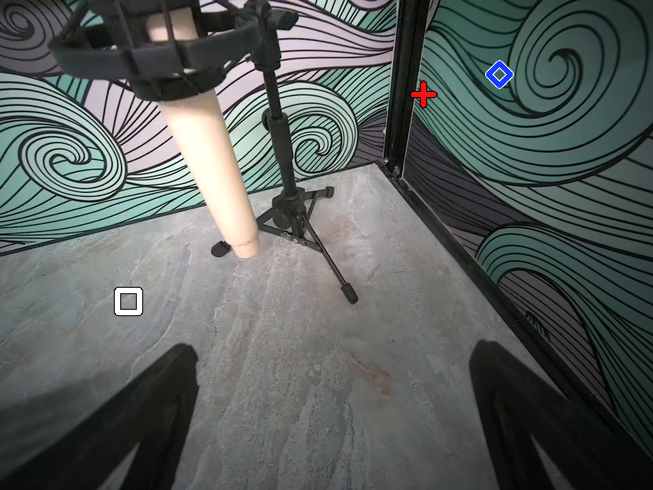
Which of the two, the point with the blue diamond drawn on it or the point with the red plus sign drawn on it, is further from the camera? the point with the red plus sign drawn on it
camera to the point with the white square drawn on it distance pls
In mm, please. around 342 mm
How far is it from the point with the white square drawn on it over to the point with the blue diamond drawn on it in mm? around 491 mm
